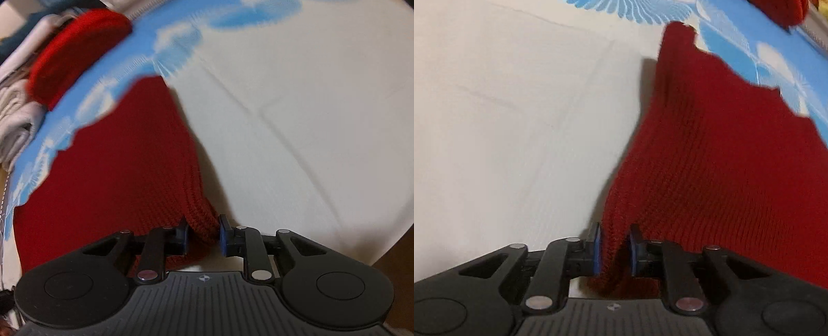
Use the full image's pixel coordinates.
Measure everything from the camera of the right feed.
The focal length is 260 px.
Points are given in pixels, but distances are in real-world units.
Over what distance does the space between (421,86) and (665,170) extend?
21.9 centimetres

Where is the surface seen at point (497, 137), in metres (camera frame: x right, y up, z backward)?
(-0.093, 0.023, -0.176)

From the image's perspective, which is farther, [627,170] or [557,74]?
[557,74]

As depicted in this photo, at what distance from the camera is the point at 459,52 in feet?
0.628

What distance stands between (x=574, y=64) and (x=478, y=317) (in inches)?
9.12

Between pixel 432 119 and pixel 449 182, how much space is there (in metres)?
0.059

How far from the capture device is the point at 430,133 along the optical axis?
0.155 m

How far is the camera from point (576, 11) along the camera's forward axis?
0.275 meters

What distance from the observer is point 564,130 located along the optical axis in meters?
0.200

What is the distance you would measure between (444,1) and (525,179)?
0.269m

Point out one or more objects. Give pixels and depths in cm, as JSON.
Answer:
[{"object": "bed sheet", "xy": [486, 109], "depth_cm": 18.1}]

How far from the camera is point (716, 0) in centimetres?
49.5

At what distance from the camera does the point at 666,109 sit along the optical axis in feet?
0.664

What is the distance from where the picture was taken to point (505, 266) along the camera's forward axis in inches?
2.93

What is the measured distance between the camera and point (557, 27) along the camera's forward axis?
0.249 m

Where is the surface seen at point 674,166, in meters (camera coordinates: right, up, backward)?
(0.039, 0.001, -0.183)

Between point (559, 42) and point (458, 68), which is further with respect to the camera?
point (559, 42)

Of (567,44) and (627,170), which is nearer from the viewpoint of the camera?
(627,170)
